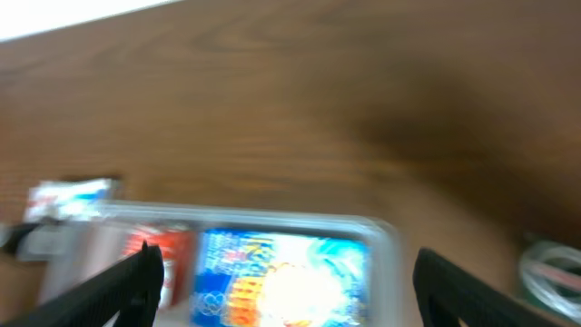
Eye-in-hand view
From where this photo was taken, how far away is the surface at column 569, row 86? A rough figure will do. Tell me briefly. The depth is 32 cm.
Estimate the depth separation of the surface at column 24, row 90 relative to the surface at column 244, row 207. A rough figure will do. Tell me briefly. The surface at column 24, row 90 sits 17 cm further back.
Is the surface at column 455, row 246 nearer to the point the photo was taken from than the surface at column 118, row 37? yes
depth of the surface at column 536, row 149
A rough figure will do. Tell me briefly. Around 31 cm.
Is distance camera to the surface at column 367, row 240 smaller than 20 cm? no
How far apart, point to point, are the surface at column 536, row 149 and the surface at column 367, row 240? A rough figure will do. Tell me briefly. The distance is about 20 cm.
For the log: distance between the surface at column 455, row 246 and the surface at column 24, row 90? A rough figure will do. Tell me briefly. Around 73 cm.
